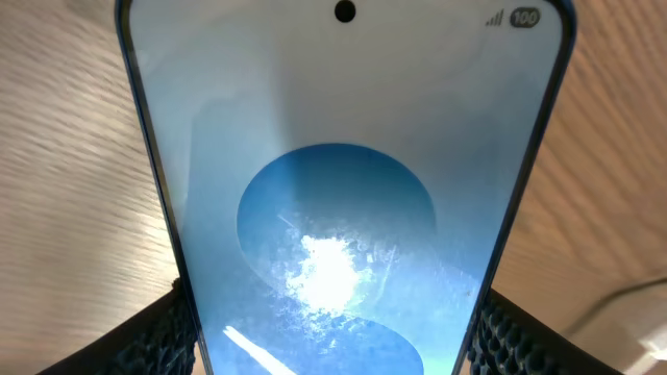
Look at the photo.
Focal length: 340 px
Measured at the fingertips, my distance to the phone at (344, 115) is 5.7 centimetres.
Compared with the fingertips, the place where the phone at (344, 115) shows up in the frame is higher.
